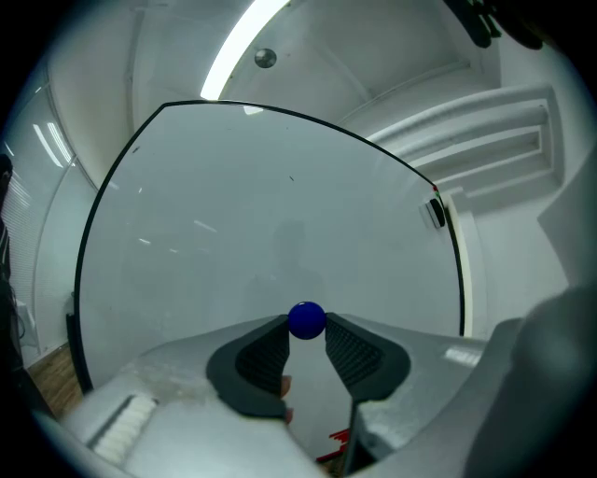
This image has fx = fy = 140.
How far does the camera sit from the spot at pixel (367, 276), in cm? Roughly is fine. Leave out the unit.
25
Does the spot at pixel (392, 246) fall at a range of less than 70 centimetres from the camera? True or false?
true
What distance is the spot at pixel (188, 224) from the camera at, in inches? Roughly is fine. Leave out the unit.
7
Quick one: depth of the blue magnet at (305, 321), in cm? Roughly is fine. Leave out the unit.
10
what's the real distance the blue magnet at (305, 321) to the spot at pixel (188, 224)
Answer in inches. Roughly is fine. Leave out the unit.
8
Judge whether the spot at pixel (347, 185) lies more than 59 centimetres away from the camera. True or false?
false
